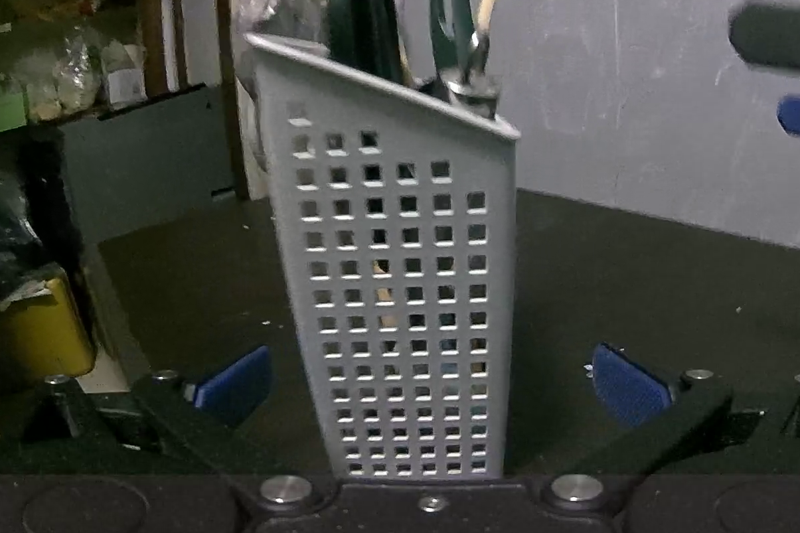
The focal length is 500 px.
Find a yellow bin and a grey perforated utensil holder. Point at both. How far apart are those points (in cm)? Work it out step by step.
Yellow bin: at (34, 333), depth ≈ 124.2 cm
Grey perforated utensil holder: at (400, 287), depth ≈ 15.2 cm
Gap in the image plane ≈ 138.4 cm
Depth gap = 124.2 − 15.2 = 109.0 cm
Straight-line distance = √(gap in the image plane² + depth gap²) = √(138.4² + 109.0²) = 176.2 cm
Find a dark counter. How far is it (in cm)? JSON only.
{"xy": [692, 299], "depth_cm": 33.0}
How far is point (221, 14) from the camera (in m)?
0.872
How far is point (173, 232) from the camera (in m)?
0.544
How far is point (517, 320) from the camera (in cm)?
32.1
